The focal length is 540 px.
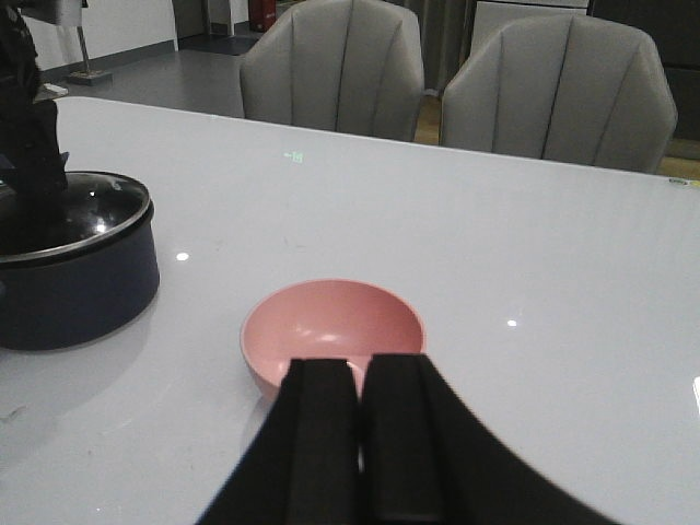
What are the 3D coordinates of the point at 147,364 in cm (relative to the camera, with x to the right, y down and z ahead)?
(-16.2, 9.3, 43.9)

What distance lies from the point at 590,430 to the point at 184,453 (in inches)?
11.35

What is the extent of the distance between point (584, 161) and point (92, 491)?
1.18 m

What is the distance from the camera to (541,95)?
4.081ft

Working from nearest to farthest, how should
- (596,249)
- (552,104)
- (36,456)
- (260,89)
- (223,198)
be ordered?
(36,456) → (596,249) → (223,198) → (552,104) → (260,89)

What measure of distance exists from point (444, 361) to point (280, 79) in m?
1.12

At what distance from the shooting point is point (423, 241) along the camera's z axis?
2.072 feet

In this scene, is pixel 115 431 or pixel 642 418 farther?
pixel 642 418

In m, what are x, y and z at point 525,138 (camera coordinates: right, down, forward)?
(0.421, -0.263, 1.275)

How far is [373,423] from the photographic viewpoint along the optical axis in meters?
0.09

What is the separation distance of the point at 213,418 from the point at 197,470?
0.04 metres

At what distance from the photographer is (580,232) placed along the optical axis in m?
0.66

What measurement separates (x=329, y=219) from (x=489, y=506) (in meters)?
0.61

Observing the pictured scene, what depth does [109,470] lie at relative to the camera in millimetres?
354

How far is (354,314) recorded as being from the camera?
0.45 meters

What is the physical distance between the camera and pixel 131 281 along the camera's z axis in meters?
0.45

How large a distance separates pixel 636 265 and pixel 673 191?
0.24m

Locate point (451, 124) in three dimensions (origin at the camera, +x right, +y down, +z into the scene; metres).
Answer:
(0.237, -0.286, 1.227)

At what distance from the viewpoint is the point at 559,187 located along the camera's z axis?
0.77 meters

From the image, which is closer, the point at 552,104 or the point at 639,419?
the point at 639,419

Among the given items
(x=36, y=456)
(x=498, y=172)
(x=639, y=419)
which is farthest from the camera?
(x=498, y=172)

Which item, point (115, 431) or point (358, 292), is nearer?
point (115, 431)

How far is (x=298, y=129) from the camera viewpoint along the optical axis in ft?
3.17
